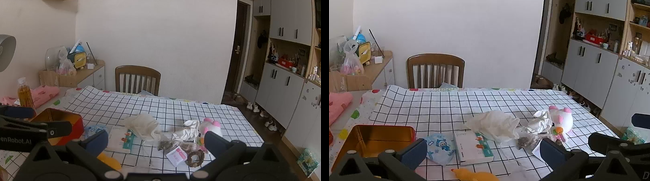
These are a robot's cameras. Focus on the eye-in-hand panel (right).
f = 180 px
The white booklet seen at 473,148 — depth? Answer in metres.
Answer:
Approximately 0.438 m
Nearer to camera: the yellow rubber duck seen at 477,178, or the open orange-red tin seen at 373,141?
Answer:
The yellow rubber duck
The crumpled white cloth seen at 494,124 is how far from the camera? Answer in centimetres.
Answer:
Approximately 48.3 cm
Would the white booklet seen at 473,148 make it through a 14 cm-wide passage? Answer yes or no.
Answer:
Yes
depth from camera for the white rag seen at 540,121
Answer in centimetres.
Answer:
Approximately 50.6 cm
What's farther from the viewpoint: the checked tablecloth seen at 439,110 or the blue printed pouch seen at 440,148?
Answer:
The checked tablecloth
